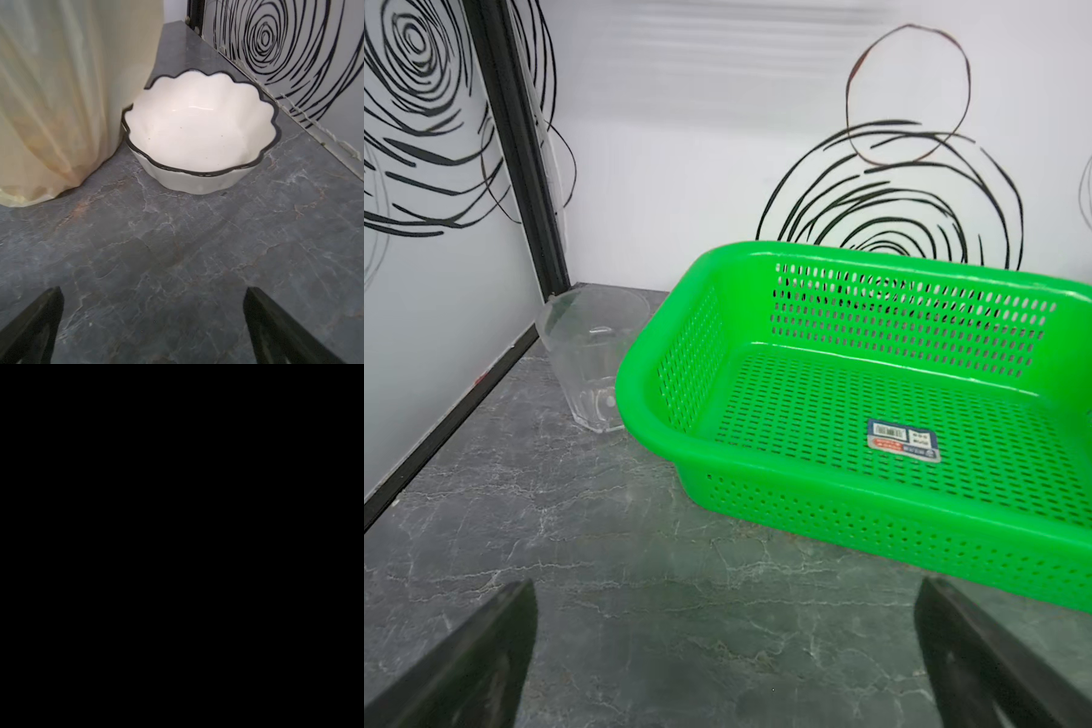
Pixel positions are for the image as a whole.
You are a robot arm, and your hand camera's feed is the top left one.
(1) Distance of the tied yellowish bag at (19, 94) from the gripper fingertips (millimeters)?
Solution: 122 mm away.
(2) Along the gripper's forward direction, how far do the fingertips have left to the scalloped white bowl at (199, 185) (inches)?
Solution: 3.4 in along the approach axis.
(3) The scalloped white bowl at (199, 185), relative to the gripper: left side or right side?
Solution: It's right for the scalloped white bowl at (199, 185).
